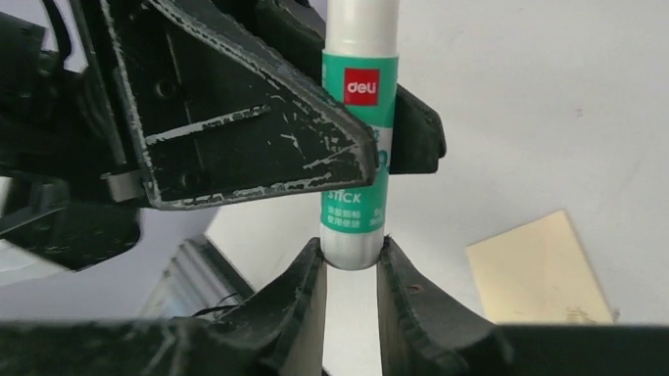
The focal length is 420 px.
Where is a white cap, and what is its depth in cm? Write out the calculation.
Location: (362, 1)
Opposite edges: (327, 17), (398, 20)
Size in the image = √((398 - 327)² + (20 - 17)²) = 71 px
Real size ≈ 1.8 cm
Distance = focal length × real size / size in the image = 420 × 1.8 / 71 = 10.6 cm
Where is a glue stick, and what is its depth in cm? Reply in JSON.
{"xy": [359, 67], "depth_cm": 10.5}
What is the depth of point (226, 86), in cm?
12.2
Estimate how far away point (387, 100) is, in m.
0.110
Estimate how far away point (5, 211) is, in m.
0.239
